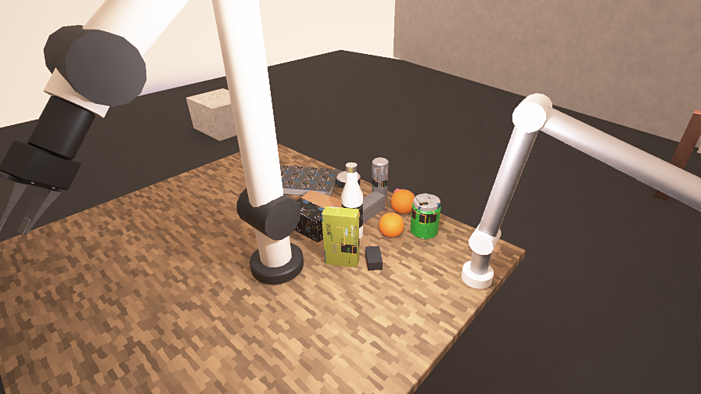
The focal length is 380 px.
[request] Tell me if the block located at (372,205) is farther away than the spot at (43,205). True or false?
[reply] true
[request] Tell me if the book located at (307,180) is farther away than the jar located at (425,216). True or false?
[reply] true
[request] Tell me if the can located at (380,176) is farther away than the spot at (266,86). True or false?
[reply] true
